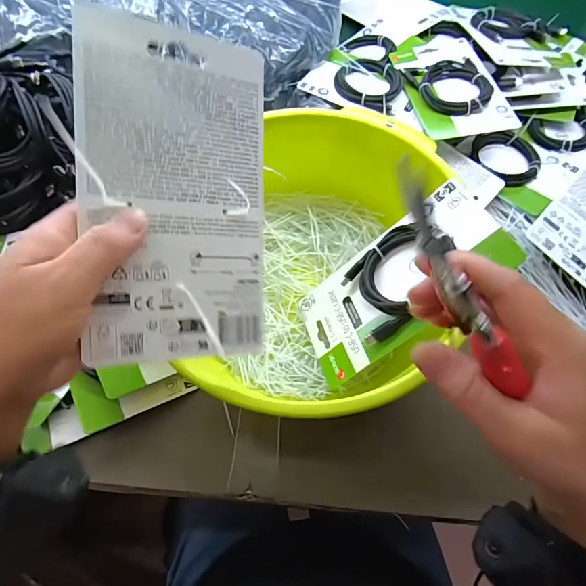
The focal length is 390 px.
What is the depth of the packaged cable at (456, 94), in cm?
47.2
